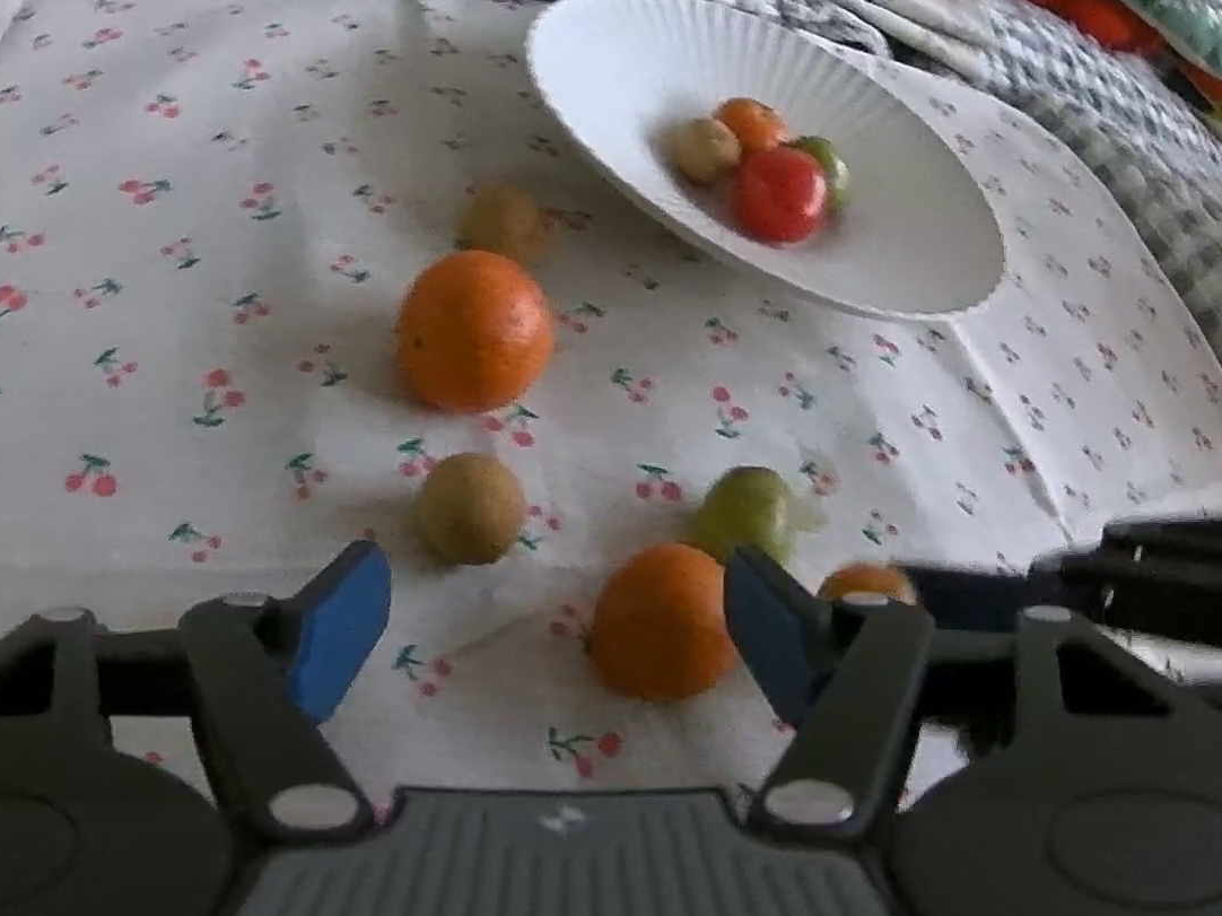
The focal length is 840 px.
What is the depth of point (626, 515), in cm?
22.6
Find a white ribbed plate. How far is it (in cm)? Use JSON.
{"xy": [625, 63], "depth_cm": 34.7}
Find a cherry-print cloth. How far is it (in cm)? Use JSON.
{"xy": [35, 278], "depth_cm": 21.6}
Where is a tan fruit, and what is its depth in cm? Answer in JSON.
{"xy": [468, 507], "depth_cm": 18.9}
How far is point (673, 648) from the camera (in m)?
0.173
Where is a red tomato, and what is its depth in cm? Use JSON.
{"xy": [782, 191], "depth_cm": 30.8}
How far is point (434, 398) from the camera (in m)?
0.221
